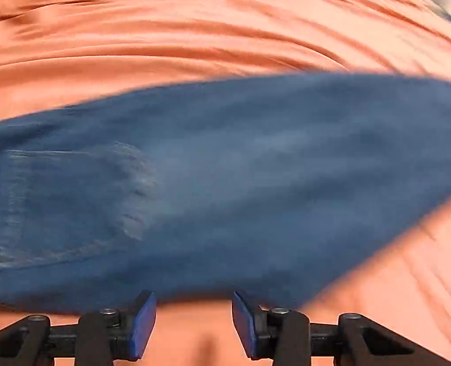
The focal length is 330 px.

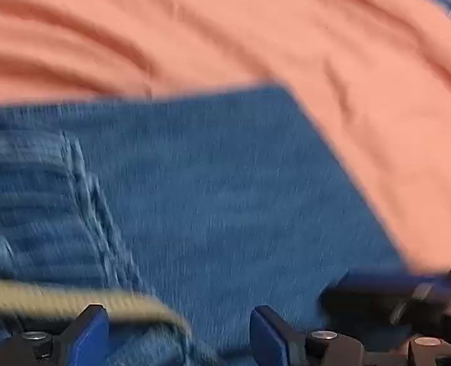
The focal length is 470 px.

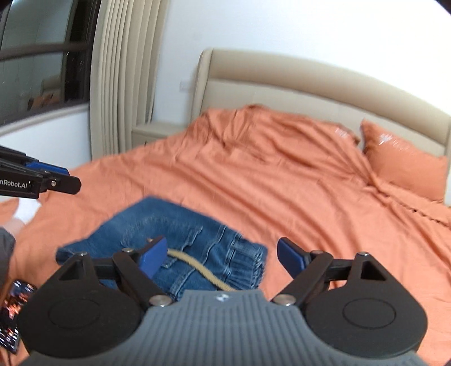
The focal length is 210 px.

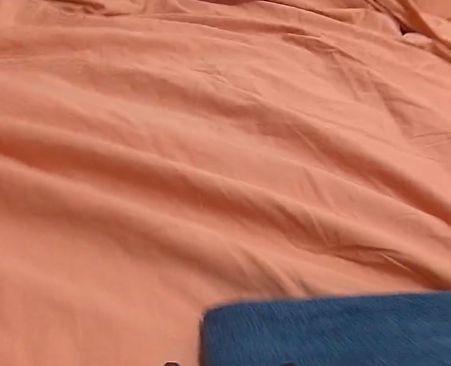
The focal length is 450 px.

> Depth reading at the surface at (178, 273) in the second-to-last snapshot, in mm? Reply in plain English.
Maybe 314 mm.
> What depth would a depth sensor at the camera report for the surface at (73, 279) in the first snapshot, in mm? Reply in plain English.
About 196 mm.
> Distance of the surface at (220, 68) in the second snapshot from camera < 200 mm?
No.
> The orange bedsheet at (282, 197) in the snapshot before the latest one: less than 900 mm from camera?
Yes.
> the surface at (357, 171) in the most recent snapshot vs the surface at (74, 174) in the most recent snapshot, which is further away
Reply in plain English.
I think the surface at (357, 171) in the most recent snapshot.
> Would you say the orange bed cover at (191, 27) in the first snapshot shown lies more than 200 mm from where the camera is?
Yes.
